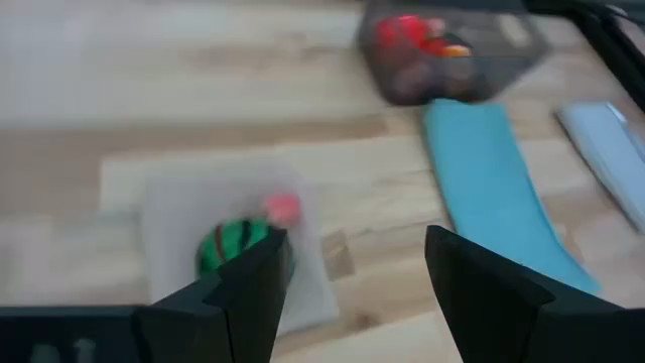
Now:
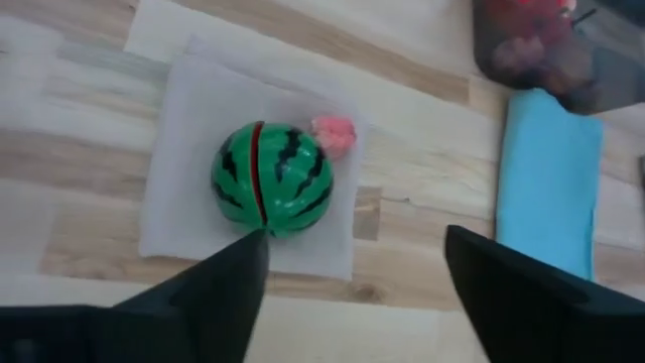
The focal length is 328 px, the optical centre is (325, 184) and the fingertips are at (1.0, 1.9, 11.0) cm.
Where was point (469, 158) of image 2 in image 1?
[407, 175]
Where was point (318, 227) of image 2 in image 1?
[296, 284]
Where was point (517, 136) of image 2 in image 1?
[438, 142]
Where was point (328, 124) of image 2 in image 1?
[273, 201]
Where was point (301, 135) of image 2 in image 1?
[250, 222]
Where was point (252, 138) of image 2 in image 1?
[215, 244]
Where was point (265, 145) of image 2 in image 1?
[227, 243]
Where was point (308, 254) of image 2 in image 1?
[297, 310]
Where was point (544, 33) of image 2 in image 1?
[425, 56]
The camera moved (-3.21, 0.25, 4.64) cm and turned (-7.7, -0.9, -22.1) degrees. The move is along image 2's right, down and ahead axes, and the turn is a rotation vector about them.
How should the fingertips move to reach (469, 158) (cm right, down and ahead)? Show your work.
In image 1: (407, 175)
Lens distortion: small
Corrected for the turn = (407, 175) rotated by (7.7, 0.9, 22.1) degrees = (419, 165)
Parallax in x = 419 - 469 = -50 px
Pixels from centre = 419 - 325 = 94 px
Depth = (focal length × move right - pixels from centre × move ahead) / parallax = (328 × (-3.21) - 94 × 4.64) / (-50) = (-1052.88 - 436.16) / (-50) = -1489.04 / (-50) = 29.8 cm
Right of the camera = (x - centre x) × depth / focal length = (469 - 325) × 29.8 / 328 = 13.1 cm
Down from the camera = (y - centre y) × depth / focal length = (158 - 184) × 29.8 / 328 = -2.4 cm
Offset = (right, down, depth) - fingertips = (13.1, -2.4, 29.8) - (1.0, 1.9, 11.0) = (12.1, -4.3, 18.8) cm
Would closing now pinch that exact spot? no
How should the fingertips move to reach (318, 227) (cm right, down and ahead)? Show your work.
In image 1: (296, 284)
Lens distortion: small
Corrected for the turn = (296, 284) rotated by (7.7, 0.9, 22.1) degrees = (276, 222)
Parallax in x = 276 - 318 = -42 px
Pixels from centre = 276 - 325 = -49 px
Depth = (focal length × move right - pixels from centre × move ahead) / parallax = (328 × (-3.21) - (-49) × 4.64) / (-42) = (-1052.88 - (-227.36)) / (-42) = -825.52 / (-42) = 19.7 cm
Right of the camera = (x - centre x) × depth / focal length = (318 - 325) × 19.7 / 328 = -0.4 cm
Down from the camera = (y - centre y) × depth / focal length = (227 - 184) × 19.7 / 328 = 2.6 cm
Offset = (right, down, depth) - fingertips = (-0.4, 2.6, 19.7) - (1.0, 1.9, 11.0) = (-1.4, 0.7, 8.7) cm
Would closing now pinch that exact spot? no
